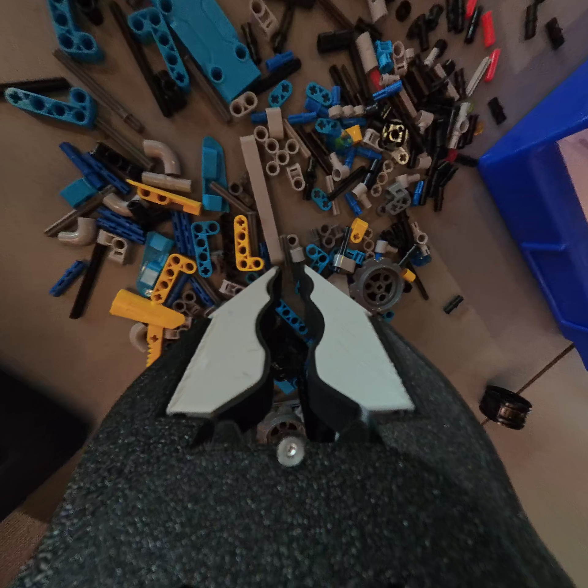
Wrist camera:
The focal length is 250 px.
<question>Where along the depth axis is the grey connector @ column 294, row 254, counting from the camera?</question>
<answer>About 5.8 in.</answer>
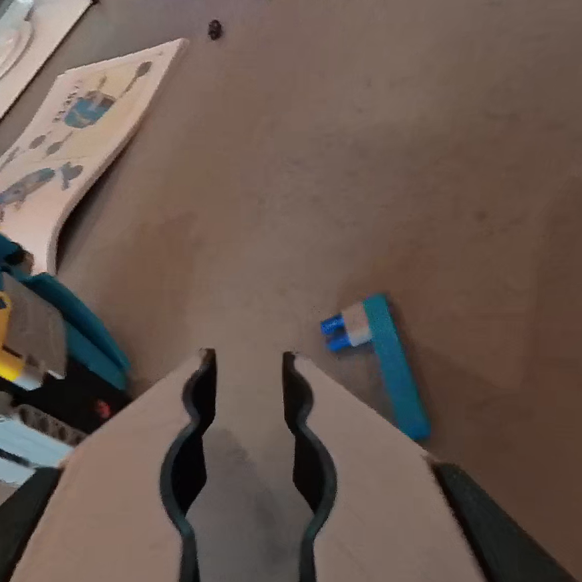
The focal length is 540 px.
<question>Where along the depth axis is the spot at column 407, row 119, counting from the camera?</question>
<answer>About 9.7 in.</answer>
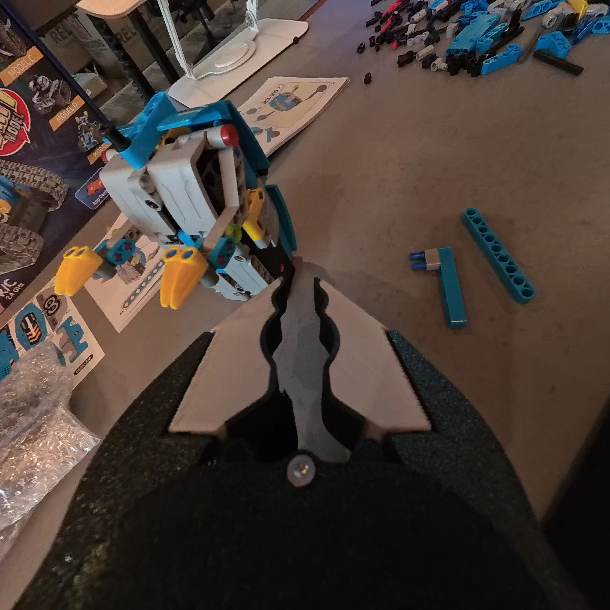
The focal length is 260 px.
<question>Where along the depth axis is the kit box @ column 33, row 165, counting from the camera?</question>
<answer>About 11.0 in.</answer>
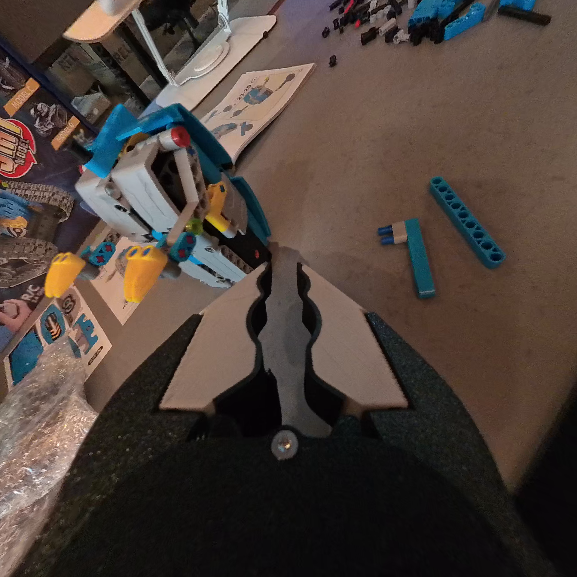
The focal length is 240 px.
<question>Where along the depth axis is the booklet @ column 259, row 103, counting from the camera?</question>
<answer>About 11.9 in.</answer>
